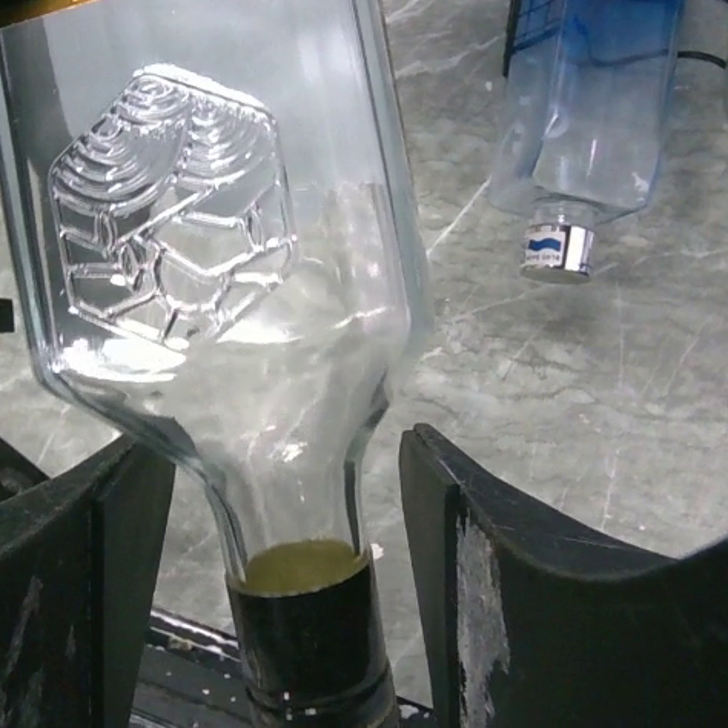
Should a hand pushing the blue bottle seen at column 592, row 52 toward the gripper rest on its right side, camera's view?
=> yes
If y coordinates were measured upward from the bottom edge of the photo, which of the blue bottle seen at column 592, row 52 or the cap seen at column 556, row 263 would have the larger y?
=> the blue bottle
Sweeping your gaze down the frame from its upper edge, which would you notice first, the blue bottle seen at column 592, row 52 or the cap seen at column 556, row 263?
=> the blue bottle
